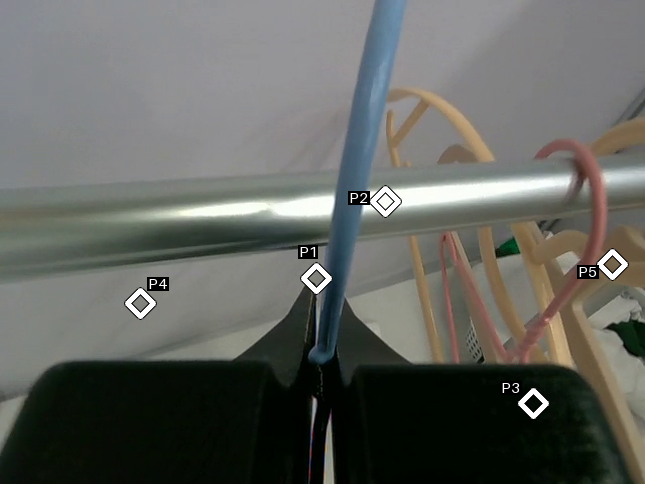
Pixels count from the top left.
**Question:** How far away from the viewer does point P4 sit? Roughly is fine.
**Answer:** Estimated at 19 in.

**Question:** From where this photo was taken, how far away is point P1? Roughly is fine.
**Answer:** That's 25 in.

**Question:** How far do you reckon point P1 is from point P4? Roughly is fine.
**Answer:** Somewhere around 10 in.

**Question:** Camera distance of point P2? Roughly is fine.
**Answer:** Point P2 sits about 4 in away.

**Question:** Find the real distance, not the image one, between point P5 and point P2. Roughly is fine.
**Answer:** roughly 5 in

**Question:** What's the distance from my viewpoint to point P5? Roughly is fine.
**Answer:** Depth: 7 in.

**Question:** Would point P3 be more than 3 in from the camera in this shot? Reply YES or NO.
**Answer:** NO

